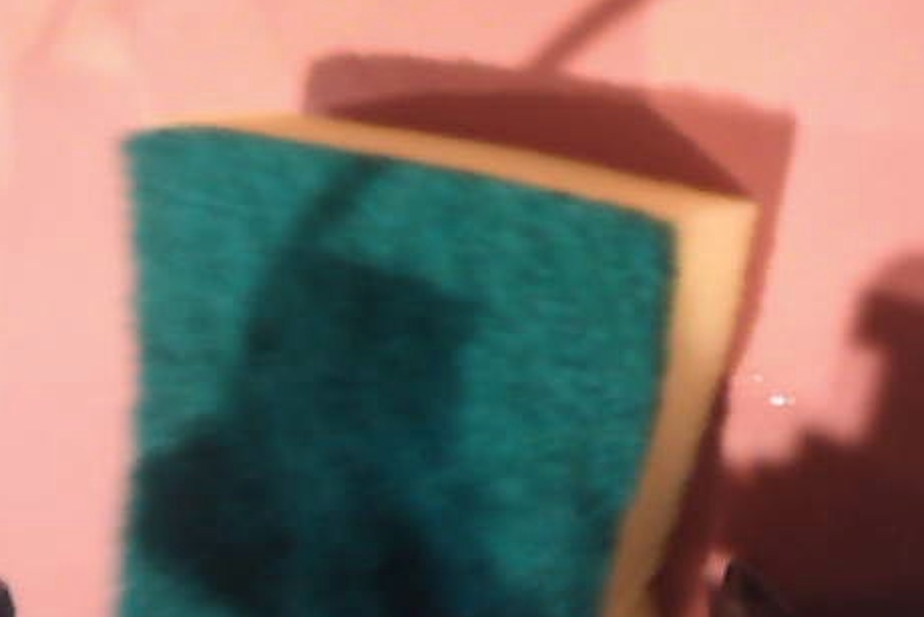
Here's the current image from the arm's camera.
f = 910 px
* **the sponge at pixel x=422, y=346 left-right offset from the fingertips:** 0.005m to the right.
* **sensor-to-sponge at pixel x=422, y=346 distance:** 0.098m.
